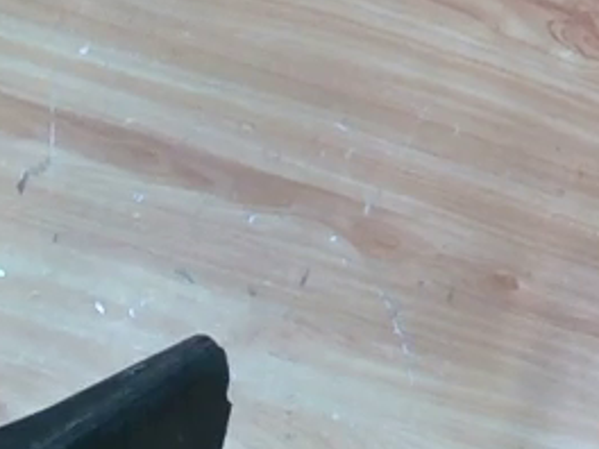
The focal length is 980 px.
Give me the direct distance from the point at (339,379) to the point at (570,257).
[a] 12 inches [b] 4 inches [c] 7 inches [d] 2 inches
b

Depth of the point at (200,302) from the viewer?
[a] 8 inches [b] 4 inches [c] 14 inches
c

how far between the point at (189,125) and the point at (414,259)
4 inches

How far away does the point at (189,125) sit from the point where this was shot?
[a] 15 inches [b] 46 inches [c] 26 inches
a

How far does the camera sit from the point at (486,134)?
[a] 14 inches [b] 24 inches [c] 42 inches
a

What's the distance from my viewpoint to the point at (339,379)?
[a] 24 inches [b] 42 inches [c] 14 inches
c

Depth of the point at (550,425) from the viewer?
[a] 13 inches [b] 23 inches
a

